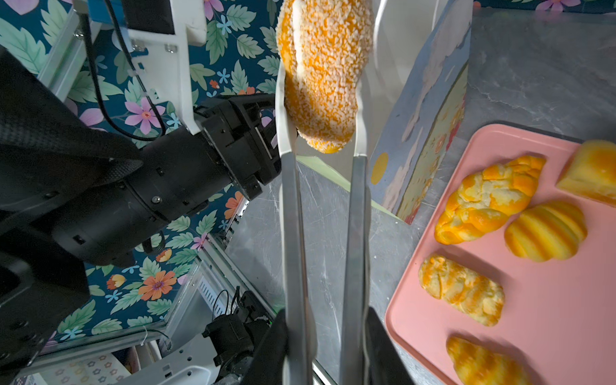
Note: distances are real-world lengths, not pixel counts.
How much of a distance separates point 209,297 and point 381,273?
47.4 cm

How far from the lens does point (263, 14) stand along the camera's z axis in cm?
53.8

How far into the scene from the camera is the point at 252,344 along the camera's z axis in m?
0.425

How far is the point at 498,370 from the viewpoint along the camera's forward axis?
0.280 metres

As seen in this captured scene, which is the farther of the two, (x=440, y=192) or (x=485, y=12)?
(x=485, y=12)

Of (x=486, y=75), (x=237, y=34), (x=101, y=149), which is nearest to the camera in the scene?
(x=101, y=149)

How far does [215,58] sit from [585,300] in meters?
0.737

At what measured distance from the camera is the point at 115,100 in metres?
0.435

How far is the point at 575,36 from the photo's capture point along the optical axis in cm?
32.9

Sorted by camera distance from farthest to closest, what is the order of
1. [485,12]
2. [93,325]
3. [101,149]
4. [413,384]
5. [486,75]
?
[93,325]
[485,12]
[486,75]
[101,149]
[413,384]

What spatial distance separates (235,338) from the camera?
41.2 centimetres

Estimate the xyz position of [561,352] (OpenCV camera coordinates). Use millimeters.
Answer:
(332, 197, 276)

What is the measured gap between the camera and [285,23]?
0.373ft

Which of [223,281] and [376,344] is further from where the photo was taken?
[223,281]

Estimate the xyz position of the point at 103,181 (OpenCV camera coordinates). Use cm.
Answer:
(-12.6, -0.7, 15.3)

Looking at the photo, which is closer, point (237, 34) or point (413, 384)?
point (413, 384)

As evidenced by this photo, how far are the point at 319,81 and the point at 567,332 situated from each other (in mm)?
435

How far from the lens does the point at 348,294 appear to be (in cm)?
8.0

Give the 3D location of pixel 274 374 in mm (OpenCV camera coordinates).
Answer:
(-9, 48, 66)

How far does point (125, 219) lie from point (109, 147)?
0.047m

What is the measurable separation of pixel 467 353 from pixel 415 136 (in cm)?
29.6

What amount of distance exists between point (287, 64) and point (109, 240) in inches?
6.20

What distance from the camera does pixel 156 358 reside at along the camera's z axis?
68.0 cm
